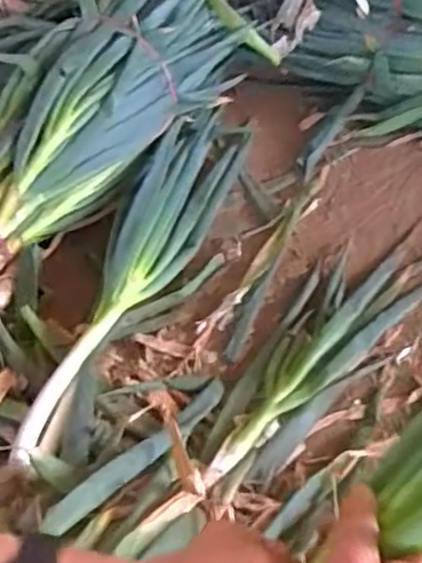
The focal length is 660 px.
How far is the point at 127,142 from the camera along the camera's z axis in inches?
47.16

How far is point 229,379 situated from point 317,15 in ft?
2.76

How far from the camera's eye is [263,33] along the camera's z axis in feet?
4.74

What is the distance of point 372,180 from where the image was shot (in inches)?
51.17

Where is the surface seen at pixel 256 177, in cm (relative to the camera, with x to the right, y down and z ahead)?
(9.1, -20.3, 127.6)

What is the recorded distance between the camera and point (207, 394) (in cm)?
94.4

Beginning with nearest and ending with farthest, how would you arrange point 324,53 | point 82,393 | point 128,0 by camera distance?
point 82,393 → point 128,0 → point 324,53

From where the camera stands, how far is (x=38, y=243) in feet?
3.70

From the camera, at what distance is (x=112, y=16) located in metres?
1.21

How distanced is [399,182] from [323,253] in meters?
0.27

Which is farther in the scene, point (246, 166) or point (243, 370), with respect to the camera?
point (246, 166)

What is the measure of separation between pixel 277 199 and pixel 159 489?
25.37 inches

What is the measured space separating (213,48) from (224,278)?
1.642 ft

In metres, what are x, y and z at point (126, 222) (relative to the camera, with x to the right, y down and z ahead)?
(-0.141, -0.100, 1.116)

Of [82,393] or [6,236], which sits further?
[6,236]

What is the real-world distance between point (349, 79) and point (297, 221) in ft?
1.33

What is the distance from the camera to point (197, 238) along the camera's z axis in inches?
46.05

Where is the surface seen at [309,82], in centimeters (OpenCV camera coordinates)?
(22.0, -44.2, 144.2)

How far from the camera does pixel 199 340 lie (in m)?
1.03

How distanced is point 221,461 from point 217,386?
146 millimetres

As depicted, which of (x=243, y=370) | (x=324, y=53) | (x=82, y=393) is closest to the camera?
(x=82, y=393)

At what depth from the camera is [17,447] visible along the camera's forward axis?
31.65 inches
